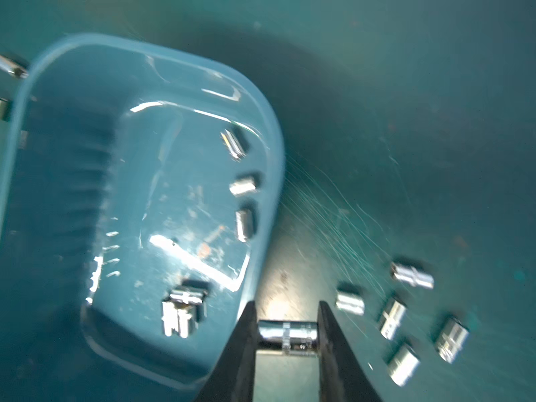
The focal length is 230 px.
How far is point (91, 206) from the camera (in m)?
0.187
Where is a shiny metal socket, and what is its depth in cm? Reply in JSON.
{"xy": [453, 335], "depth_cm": 16.2}
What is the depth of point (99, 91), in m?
0.161
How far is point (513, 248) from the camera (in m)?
0.164
